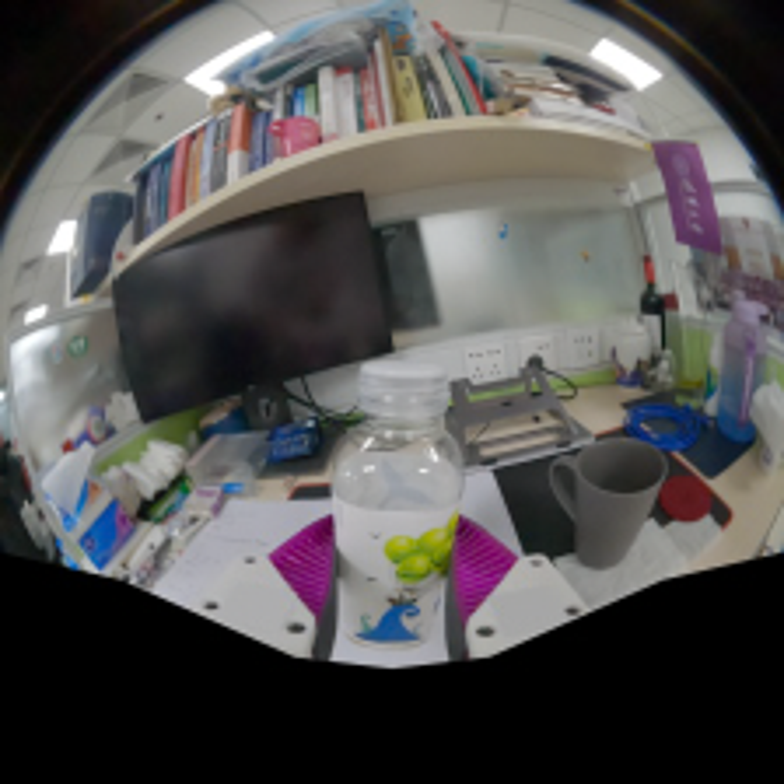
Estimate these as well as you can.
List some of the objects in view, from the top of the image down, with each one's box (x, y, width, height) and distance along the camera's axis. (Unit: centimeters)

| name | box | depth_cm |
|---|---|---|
| black computer monitor | [116, 192, 276, 228] | 49.9 |
| gray mug | [550, 438, 118, 132] | 22.2 |

